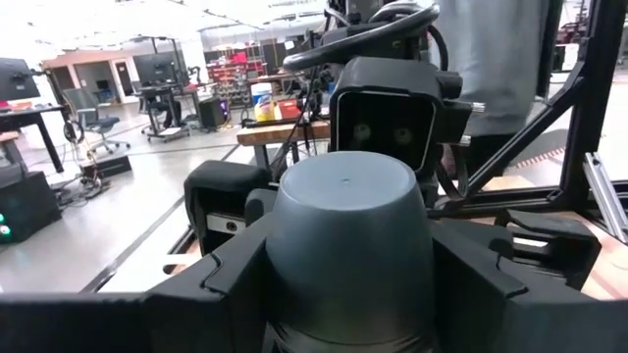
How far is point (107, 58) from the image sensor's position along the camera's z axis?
5.03 meters

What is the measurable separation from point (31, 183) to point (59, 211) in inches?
15.58

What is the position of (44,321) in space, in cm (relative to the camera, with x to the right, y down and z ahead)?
(-3.0, 1.6, 3.4)

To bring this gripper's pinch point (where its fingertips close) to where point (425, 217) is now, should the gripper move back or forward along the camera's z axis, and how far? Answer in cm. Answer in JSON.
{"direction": "back", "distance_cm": 2.9}

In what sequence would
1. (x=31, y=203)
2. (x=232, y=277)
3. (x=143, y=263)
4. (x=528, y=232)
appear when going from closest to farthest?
(x=232, y=277), (x=528, y=232), (x=143, y=263), (x=31, y=203)

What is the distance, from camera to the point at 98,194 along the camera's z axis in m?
3.82

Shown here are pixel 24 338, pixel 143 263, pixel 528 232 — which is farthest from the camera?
pixel 143 263

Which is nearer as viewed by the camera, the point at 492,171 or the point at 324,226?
the point at 324,226

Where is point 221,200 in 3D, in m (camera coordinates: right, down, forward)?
(-0.052, 0.011, 0.173)

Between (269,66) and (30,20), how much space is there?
10.650 feet

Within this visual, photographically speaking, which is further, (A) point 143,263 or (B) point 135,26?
(B) point 135,26

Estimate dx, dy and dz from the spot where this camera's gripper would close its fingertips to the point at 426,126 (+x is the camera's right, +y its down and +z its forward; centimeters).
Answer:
(4.1, -4.3, 3.7)

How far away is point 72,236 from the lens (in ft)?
9.44

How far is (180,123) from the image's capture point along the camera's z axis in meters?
5.53

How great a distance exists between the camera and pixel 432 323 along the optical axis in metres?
0.08

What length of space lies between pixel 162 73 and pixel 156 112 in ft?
2.20

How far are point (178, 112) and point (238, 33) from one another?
1.69 metres

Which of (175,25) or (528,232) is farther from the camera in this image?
(175,25)

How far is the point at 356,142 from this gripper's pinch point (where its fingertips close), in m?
0.06

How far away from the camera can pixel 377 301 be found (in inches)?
2.81

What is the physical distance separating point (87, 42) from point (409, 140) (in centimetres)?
619.8

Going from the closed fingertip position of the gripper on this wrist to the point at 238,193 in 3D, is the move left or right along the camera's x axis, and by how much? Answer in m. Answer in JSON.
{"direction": "left", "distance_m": 0.050}

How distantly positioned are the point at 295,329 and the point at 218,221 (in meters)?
0.10

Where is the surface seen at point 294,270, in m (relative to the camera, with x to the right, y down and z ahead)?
(-0.005, 0.021, 0.074)

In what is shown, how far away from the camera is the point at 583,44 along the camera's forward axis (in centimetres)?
48.6

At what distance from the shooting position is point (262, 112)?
1.82 m

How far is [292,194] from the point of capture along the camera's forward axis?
0.248 ft
